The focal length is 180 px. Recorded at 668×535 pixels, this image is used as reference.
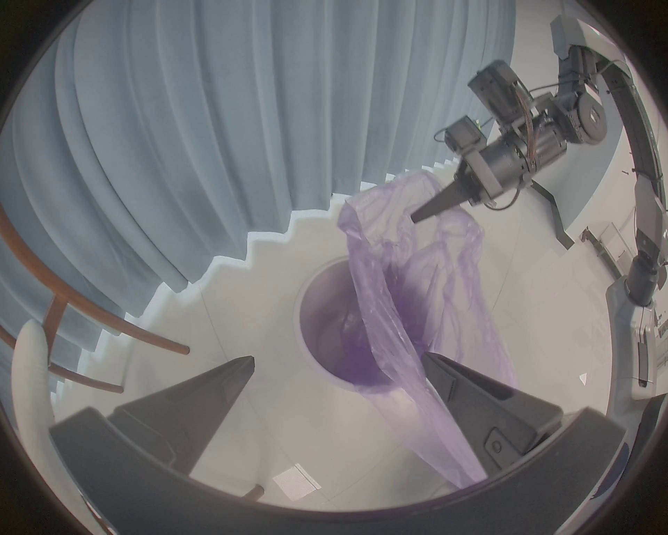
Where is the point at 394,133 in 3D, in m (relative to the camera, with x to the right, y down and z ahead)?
(0.264, -0.583, 0.650)

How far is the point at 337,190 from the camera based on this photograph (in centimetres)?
77.8

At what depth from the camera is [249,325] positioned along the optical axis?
0.479 m

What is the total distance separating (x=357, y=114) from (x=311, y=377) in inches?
32.34

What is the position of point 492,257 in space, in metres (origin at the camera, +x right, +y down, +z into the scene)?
(0.711, -0.047, 0.645)

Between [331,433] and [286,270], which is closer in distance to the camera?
[331,433]

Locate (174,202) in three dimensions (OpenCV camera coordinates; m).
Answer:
(-0.441, -0.180, 0.380)

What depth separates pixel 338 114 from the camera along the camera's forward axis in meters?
0.502

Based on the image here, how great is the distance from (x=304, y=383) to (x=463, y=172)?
1.646ft

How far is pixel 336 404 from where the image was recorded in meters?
0.367

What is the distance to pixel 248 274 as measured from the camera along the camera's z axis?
0.582 metres

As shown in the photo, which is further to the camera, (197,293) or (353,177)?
(353,177)

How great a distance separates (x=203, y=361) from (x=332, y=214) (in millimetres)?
717

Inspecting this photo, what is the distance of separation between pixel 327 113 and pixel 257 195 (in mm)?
334

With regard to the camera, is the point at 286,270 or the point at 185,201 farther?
the point at 286,270

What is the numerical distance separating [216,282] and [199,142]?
0.439 meters

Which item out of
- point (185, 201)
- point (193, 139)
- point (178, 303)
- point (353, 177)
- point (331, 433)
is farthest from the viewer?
point (353, 177)

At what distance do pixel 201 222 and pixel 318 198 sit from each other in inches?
17.00

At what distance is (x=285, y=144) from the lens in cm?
49.9

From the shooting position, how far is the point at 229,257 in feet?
2.043

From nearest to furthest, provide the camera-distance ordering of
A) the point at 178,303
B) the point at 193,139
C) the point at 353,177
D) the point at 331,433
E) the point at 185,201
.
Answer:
1. the point at 193,139
2. the point at 331,433
3. the point at 185,201
4. the point at 178,303
5. the point at 353,177

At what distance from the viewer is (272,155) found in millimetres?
438

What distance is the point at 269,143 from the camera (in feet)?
1.333
